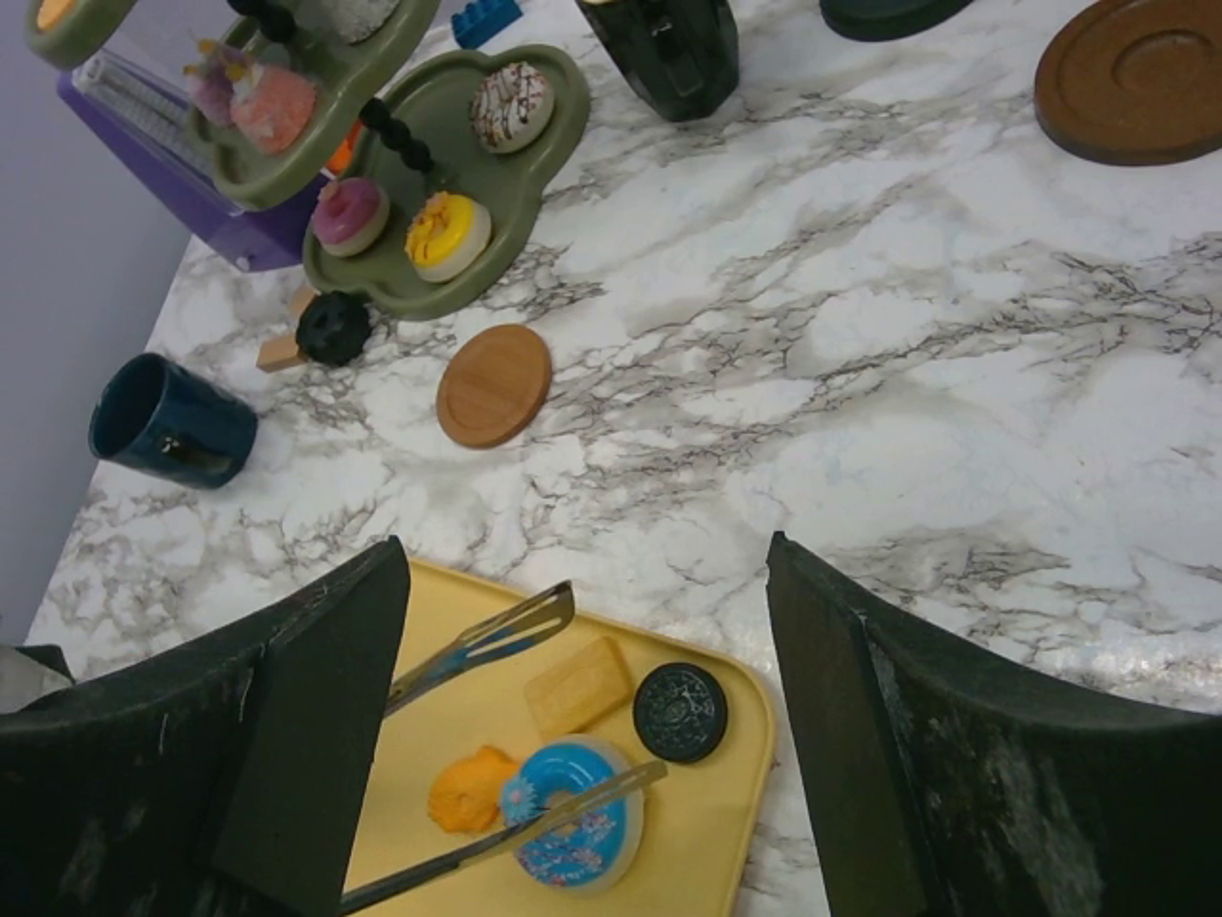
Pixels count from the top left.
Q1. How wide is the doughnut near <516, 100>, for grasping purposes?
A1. 6.7 cm

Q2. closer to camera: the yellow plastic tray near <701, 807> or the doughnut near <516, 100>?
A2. the yellow plastic tray

